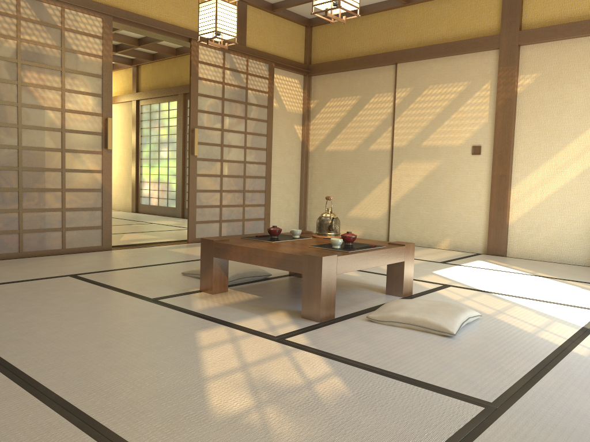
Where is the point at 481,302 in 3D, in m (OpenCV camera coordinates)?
(1.19, 0.52, 3.27)

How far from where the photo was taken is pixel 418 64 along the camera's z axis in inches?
241

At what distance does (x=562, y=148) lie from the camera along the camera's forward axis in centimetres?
513

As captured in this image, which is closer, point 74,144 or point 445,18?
point 74,144

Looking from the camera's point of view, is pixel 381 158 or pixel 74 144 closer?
pixel 74 144

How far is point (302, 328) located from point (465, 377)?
86 cm

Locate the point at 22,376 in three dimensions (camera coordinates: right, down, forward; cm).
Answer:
(-99, 56, 186)

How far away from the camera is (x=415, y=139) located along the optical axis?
6191mm

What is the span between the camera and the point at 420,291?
11.6 ft

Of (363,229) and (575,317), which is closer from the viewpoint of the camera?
(575,317)

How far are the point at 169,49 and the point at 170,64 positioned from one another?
0.38 m

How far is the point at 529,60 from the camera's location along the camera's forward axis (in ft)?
17.4

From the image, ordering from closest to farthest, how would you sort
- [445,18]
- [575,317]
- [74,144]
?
[575,317]
[74,144]
[445,18]

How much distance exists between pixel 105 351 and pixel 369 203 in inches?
195

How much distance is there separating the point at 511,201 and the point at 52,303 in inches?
179

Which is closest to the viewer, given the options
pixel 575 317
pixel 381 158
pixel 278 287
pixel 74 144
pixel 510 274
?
pixel 575 317

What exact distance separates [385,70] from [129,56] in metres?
5.12

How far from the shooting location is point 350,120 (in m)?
6.84

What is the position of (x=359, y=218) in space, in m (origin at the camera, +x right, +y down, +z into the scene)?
(0.86, -0.03, 6.80)

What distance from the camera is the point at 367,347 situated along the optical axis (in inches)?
90.7

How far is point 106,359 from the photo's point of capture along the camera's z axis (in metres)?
2.05

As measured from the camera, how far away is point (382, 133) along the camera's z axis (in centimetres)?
652

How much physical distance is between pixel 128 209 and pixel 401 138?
636 centimetres
